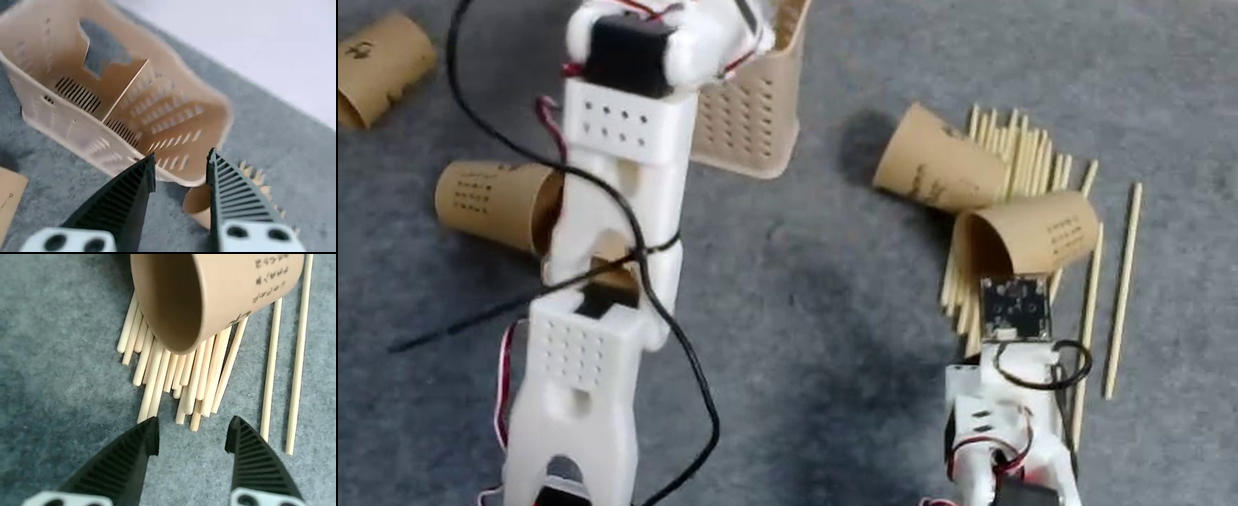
Please identify which of the paper cup at <220, 296> and pixel <208, 492> is nearest the camera.
A. pixel <208, 492> B. the paper cup at <220, 296>
B
Is the wooden chopsticks at <173, 375> less than 10 inches away from where the picture was taken?
A. Yes B. No
A
What's the distance to pixel <191, 371> from the camera position?
A. 3.5 inches B. 6.6 inches C. 1.9 inches D. 1.0 inches
B
Compute the norm of the vector from the wooden chopsticks at <173, 375> to the paper cup at <220, 296>.
A. 4.3 inches B. 2.6 inches
B
how far away is pixel <130, 297> from the camera in this shot
A. 7.1 inches B. 12.2 inches
A
